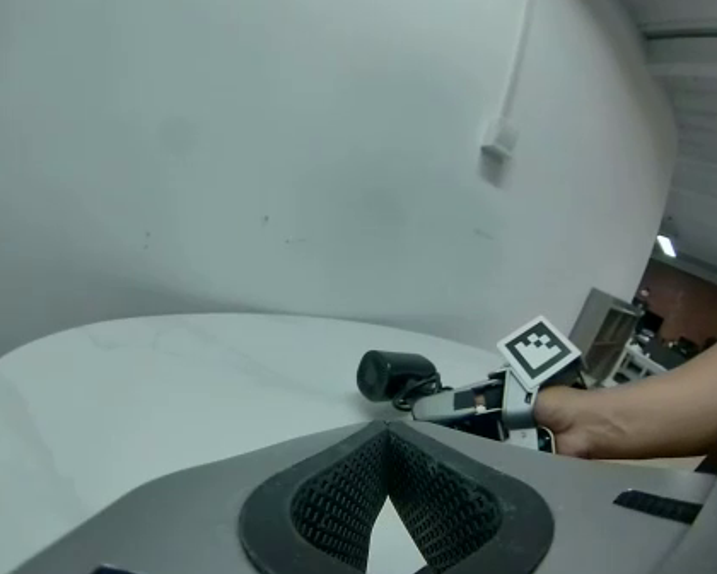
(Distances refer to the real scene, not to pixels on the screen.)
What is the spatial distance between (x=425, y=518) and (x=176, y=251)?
0.617 m

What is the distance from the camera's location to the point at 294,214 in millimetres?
550

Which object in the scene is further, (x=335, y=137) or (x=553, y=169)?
(x=553, y=169)

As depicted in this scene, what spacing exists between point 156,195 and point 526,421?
70.1 centimetres

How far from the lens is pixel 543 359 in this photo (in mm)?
214

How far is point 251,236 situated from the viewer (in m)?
0.539

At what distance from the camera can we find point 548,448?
18.9 cm

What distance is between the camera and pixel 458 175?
2.042ft

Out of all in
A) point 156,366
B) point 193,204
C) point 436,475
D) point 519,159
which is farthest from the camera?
point 519,159

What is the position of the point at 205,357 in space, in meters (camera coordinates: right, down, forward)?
(-0.273, 0.124, 0.417)

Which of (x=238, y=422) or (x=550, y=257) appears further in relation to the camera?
(x=550, y=257)

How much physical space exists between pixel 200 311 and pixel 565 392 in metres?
0.678

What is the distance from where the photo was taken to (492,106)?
57.2 centimetres

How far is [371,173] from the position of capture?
1.849ft

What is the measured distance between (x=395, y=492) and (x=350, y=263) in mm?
561

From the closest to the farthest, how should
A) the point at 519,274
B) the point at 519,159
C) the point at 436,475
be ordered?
the point at 436,475, the point at 519,159, the point at 519,274

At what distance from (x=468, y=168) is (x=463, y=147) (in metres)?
0.057

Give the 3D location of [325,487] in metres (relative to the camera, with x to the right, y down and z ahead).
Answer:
(-0.011, 0.062, 0.068)

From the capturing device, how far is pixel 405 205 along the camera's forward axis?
2.018ft

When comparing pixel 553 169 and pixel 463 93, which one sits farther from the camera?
pixel 553 169

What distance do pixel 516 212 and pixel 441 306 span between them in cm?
39.2

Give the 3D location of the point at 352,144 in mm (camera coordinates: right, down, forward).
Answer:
(-16, -313, 527)

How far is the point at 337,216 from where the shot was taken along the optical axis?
57.9 cm
